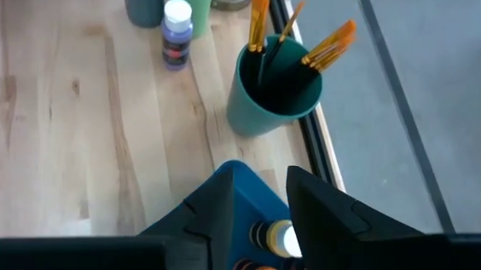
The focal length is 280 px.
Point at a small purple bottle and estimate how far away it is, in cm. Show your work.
Position in the image: (176, 24)
Endpoints: (163, 34), (191, 34)
Size in the image = 191 − 163 = 28 px
True size ≈ 3.0 cm
Distance from the camera = focal length × true size / size in the image = 280 × 3.0 / 28 = 30.0 cm
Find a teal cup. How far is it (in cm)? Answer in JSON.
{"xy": [253, 121], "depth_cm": 28.1}
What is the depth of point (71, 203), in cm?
29.6
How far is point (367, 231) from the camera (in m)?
0.060
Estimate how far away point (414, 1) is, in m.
1.805
